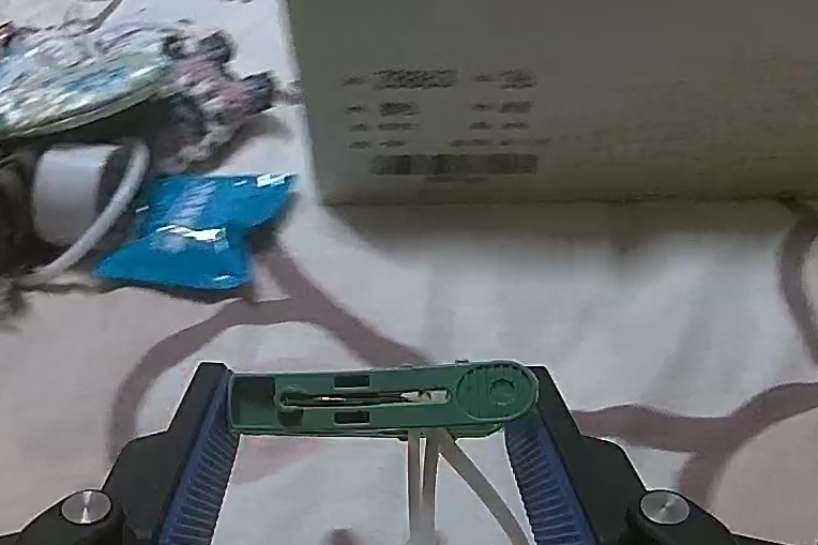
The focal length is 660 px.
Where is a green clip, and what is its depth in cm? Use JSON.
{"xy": [473, 396], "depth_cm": 10.0}
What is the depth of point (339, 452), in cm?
17.8
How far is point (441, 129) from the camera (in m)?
0.241
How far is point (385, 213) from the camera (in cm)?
25.7
